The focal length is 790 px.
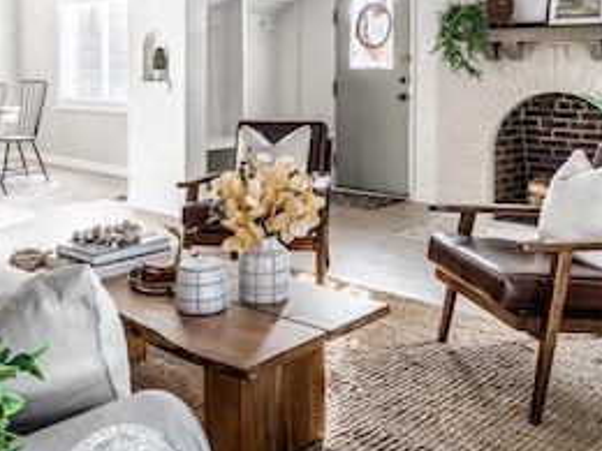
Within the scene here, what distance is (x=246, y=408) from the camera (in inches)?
87.3

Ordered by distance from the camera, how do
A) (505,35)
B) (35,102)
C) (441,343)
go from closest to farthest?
(441,343) < (505,35) < (35,102)

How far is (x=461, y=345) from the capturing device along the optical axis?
328 cm

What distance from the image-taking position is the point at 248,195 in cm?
238

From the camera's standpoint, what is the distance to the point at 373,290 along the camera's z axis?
4.09m

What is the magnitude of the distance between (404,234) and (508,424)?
2.79m

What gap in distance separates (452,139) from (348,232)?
46.9 inches

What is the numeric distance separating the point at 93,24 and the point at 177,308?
6794 millimetres

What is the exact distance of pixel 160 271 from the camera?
2717 millimetres

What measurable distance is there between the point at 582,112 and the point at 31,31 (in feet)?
21.3

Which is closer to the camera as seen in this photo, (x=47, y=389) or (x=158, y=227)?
(x=47, y=389)

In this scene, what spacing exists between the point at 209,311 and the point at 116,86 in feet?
21.3

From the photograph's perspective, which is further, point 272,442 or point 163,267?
point 163,267

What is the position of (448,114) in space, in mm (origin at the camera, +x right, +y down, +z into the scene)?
(1119, -848, 5931)

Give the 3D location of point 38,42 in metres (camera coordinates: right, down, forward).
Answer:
(-3.08, -2.15, 9.13)

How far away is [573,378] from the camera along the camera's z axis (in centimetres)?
295

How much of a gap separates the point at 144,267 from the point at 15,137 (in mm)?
5538

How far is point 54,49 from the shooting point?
895 centimetres

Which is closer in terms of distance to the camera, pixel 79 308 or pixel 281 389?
pixel 79 308

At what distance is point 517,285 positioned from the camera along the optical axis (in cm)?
267

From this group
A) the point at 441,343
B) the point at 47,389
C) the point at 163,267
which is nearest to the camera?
the point at 47,389

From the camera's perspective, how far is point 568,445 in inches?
96.7

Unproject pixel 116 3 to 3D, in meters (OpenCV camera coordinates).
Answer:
(-1.94, -2.34, 8.15)
